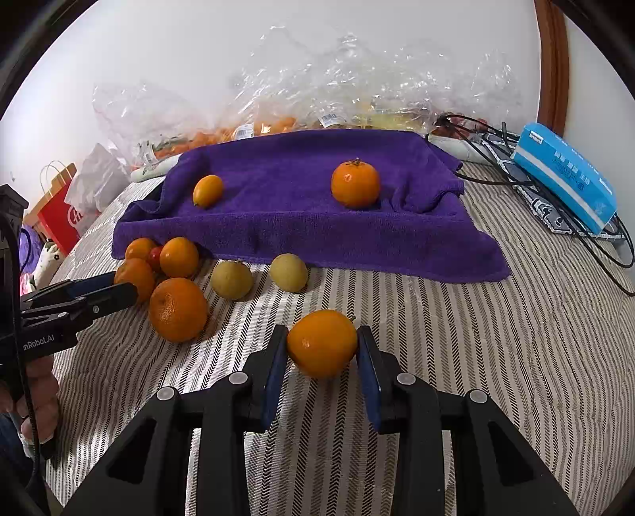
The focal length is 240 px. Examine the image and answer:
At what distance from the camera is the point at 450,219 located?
0.448 ft

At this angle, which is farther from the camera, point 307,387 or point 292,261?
point 292,261

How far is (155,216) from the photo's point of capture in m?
0.237

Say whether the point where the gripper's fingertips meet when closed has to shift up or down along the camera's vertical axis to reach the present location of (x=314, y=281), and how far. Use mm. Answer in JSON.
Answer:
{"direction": "up", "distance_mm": 29}

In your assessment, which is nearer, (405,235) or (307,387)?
(307,387)

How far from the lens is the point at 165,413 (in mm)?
52

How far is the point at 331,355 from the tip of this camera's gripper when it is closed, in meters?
0.032

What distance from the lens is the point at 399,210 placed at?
19.2cm

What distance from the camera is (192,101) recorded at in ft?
1.146

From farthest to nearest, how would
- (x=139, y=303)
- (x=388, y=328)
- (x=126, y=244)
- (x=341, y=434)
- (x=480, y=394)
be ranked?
1. (x=126, y=244)
2. (x=139, y=303)
3. (x=388, y=328)
4. (x=341, y=434)
5. (x=480, y=394)

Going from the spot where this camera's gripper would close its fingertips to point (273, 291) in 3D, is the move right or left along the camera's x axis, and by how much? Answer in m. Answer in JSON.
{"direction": "left", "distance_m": 0.034}

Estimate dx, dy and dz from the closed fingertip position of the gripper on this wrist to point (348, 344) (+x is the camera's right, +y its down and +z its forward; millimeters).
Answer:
(10, -5, -29)

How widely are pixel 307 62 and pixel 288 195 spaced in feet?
0.994

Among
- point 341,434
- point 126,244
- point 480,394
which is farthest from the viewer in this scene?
point 126,244

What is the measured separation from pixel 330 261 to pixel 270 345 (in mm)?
87

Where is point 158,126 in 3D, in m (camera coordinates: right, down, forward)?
(-0.318, -0.281, 0.335)

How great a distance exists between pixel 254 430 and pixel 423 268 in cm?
13.9

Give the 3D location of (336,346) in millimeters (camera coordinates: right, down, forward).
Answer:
(6, 32, 99)

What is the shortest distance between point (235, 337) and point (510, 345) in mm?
173

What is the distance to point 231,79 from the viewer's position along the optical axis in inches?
13.17

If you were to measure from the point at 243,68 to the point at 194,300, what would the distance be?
43.4 centimetres

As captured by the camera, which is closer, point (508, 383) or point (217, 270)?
point (508, 383)

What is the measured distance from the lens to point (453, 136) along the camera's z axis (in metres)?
0.277

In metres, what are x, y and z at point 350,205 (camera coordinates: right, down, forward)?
(0.024, -0.055, 0.202)

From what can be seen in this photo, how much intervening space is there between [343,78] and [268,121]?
0.153 metres

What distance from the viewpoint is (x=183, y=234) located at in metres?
0.182

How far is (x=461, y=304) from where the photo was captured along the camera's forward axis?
0.139 m
